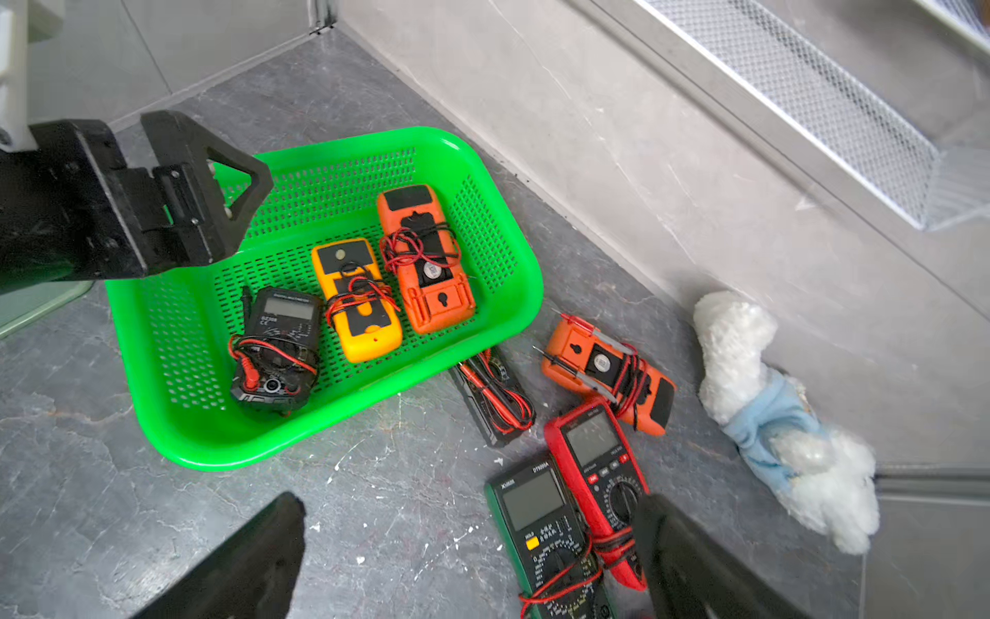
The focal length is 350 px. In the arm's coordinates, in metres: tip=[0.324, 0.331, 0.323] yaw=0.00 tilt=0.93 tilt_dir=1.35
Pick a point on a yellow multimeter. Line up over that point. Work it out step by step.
Yellow multimeter: pixel (356, 299)
Spot straight below the gripper: (398, 488)
Gap right in the image ≈ -0.066 m
Gap up in the image ≈ 0.173 m
Image right, in the arm's axes = (cos(yaw), sin(yaw)) = (cos(0.00), sin(0.00)) = (1.000, 0.000)
Image up, in the arm's axes = (-sin(yaw), cos(yaw)) = (0.000, 1.000)
Move = gap right × image right + gap up × image up = -0.066 × (1.000, 0.000) + 0.173 × (0.000, 1.000) = (-0.066, 0.173) m
Goal = tip + move = (0.324, 0.331) + (-0.066, 0.173) = (0.258, 0.504) m
Length of the move = √((-0.066)² + 0.173²) = 0.185 m
Lined up already (within 0.02 m)? 0.185 ≥ 0.02, so no
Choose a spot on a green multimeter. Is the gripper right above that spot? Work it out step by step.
Green multimeter: pixel (535, 514)
Spot straight below the gripper: (398, 488)
Gap right in the image ≈ 0.143 m
Gap up in the image ≈ -0.022 m
Image right, in the arm's axes = (cos(yaw), sin(yaw)) = (cos(0.00), sin(0.00)) = (1.000, 0.000)
Image up, in the arm's axes = (-sin(yaw), cos(yaw)) = (0.000, 1.000)
Move = gap right × image right + gap up × image up = 0.143 × (1.000, 0.000) + (-0.022) × (0.000, 1.000) = (0.143, -0.022) m
Goal = tip + move = (0.324, 0.331) + (0.143, -0.022) = (0.467, 0.309) m
Length of the move = √(0.143² + (-0.022)²) = 0.145 m
Lined up (within 0.02 m)? 0.145 ≥ 0.02, so no
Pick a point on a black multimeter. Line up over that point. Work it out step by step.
Black multimeter: pixel (279, 348)
Spot straight below the gripper: (398, 488)
Gap right in the image ≈ -0.128 m
Gap up in the image ≈ 0.113 m
Image right, in the arm's axes = (cos(yaw), sin(yaw)) = (cos(0.00), sin(0.00)) = (1.000, 0.000)
Image up, in the arm's axes = (-sin(yaw), cos(yaw)) = (0.000, 1.000)
Move = gap right × image right + gap up × image up = -0.128 × (1.000, 0.000) + 0.113 × (0.000, 1.000) = (-0.128, 0.113) m
Goal = tip + move = (0.324, 0.331) + (-0.128, 0.113) = (0.196, 0.444) m
Length of the move = √((-0.128)² + 0.113²) = 0.171 m
Lined up already (within 0.02 m)? 0.171 ≥ 0.02, so no
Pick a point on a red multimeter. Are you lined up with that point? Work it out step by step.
Red multimeter: pixel (594, 455)
Spot straight below the gripper: (398, 488)
Gap right in the image ≈ 0.208 m
Gap up in the image ≈ 0.031 m
Image right, in the arm's axes = (cos(yaw), sin(yaw)) = (cos(0.00), sin(0.00)) = (1.000, 0.000)
Image up, in the arm's axes = (-sin(yaw), cos(yaw)) = (0.000, 1.000)
Move = gap right × image right + gap up × image up = 0.208 × (1.000, 0.000) + 0.031 × (0.000, 1.000) = (0.208, 0.031) m
Goal = tip + move = (0.324, 0.331) + (0.208, 0.031) = (0.532, 0.362) m
Length of the move = √(0.208² + 0.031²) = 0.210 m
Lined up (within 0.02 m)? 0.210 ≥ 0.02, so no
